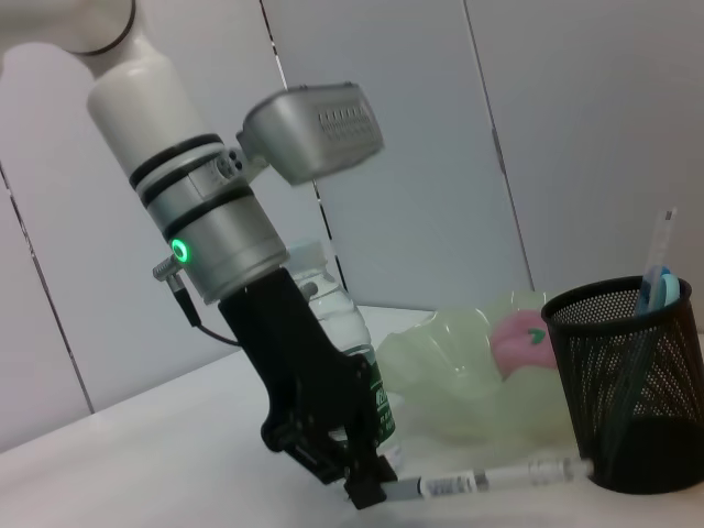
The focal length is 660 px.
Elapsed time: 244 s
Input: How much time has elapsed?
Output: The elapsed time is 244 seconds.
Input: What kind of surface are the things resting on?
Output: A plain white tabletop.
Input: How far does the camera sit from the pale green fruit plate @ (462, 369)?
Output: 61.0 cm
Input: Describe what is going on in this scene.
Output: A white and silver robot arm with a black gripper reaches down to a white table, with its fingers at one end of a pen-like object. Behind it are a clear bottle and a pale green wavy-edged dish holding something pink with a green leaf shape. A black mesh holder with a pen-like item in it stands on the right, and light-coloured panels form the background.
